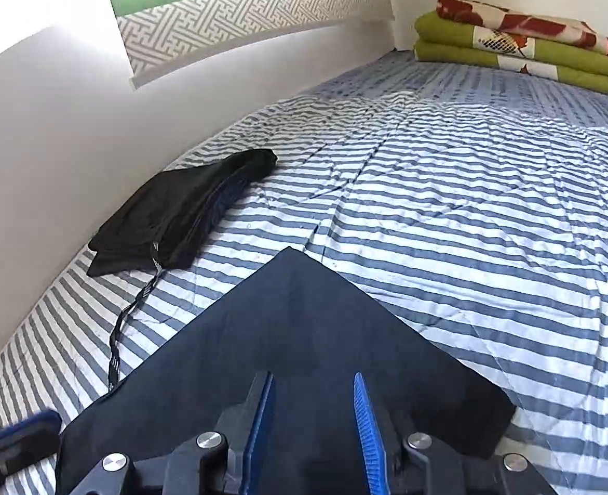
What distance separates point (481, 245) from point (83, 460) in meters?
0.39

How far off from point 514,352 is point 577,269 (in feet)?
0.38

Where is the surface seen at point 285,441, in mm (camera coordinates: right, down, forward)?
(-11, 108, 157)

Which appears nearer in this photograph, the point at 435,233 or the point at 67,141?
the point at 435,233

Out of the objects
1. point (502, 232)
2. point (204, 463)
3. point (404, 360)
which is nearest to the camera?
point (204, 463)

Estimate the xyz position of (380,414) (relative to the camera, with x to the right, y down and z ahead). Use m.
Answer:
(0.023, 0.049, 0.083)

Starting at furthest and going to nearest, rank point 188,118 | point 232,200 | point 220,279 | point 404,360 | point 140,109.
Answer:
point 188,118
point 140,109
point 232,200
point 220,279
point 404,360

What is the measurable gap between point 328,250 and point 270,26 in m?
0.75

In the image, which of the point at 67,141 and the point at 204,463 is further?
the point at 67,141

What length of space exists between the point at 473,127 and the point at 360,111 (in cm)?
25.3

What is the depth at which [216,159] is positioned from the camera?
1.947ft

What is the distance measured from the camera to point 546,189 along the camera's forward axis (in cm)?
29.4

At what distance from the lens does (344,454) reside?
0.14m

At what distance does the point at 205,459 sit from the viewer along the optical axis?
0.06 meters

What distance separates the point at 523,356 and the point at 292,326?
164mm

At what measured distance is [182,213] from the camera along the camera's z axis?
0.37 m

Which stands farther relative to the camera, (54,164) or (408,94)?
(408,94)

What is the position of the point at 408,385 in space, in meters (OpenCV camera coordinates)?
(0.059, 0.075, 0.159)

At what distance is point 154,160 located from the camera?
625 millimetres

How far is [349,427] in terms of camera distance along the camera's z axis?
154 millimetres

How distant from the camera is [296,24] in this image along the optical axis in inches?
31.16

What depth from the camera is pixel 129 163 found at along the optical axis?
0.57 metres

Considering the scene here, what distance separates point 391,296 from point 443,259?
62 mm
